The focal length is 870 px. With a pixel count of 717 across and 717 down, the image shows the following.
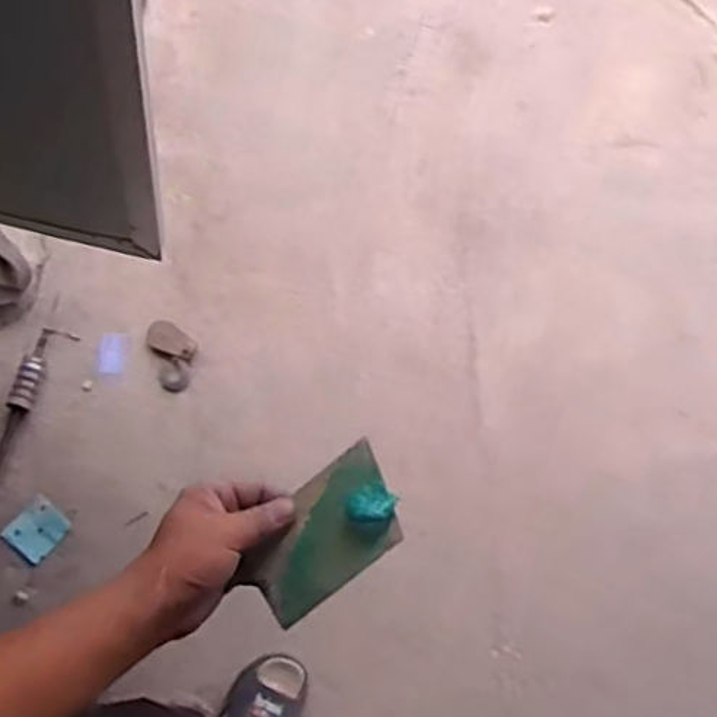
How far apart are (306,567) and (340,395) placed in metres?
1.10

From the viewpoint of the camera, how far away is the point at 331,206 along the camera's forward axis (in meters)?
1.97

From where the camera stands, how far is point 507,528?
180.2cm

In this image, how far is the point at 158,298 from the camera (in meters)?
1.76

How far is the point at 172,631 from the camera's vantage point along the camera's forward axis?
0.59 metres

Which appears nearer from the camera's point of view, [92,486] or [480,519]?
[92,486]

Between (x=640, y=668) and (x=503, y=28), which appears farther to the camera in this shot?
(x=503, y=28)

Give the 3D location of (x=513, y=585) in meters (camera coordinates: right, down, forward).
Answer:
(0.305, 0.447, 1.764)

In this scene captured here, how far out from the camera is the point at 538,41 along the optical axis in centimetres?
210.6

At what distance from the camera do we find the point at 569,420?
184.9 centimetres

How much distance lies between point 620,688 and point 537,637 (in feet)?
0.55

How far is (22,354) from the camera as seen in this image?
1.66 metres

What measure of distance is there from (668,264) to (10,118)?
1361mm

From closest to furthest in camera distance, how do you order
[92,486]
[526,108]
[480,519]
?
[92,486] < [480,519] < [526,108]

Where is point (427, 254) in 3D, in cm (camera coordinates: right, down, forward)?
(14.9, -22.7, 189.8)

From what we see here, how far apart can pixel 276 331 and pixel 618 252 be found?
0.77m

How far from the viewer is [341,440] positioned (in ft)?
5.61

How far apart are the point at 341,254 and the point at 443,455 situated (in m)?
0.48

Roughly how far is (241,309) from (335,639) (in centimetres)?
67.4

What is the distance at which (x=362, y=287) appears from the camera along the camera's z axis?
185.0 cm

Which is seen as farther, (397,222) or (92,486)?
(397,222)

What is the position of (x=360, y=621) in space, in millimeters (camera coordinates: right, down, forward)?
(3, 465, 1571)

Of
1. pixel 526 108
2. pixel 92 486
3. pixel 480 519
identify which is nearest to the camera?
pixel 92 486
